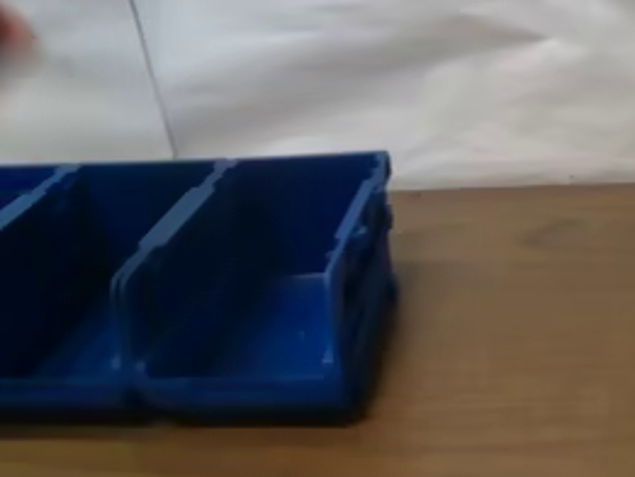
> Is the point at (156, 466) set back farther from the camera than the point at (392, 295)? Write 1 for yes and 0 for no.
0
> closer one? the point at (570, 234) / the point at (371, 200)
The point at (371, 200) sits closer.
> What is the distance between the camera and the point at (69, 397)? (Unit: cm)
That's 40.3 centimetres.
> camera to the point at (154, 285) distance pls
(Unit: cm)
Looks like 39.7 centimetres.
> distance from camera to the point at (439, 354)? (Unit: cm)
Roughly 42.5 centimetres from the viewpoint.
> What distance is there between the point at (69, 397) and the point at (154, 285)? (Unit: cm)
roughly 6.6 centimetres
